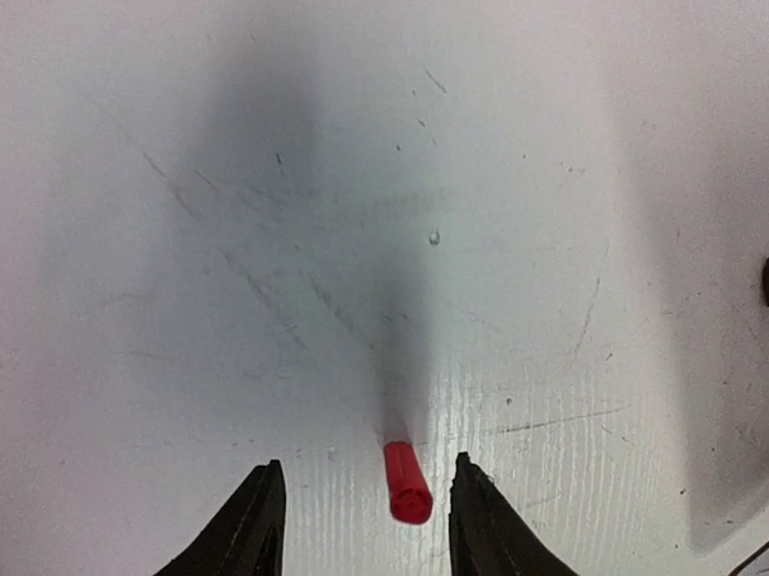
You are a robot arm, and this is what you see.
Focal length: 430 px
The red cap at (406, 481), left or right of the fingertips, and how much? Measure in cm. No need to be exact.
right 1 centimeter
